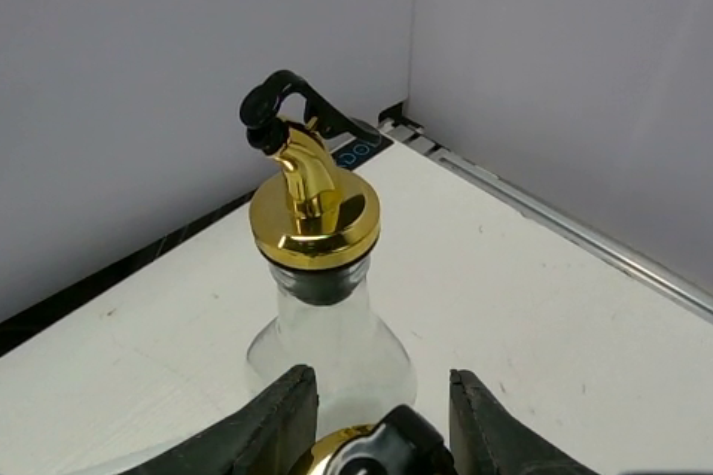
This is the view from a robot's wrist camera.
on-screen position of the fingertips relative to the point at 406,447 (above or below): above
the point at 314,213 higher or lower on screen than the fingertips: higher
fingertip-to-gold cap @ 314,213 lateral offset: 1.8 cm left
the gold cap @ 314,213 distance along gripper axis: 3.2 cm
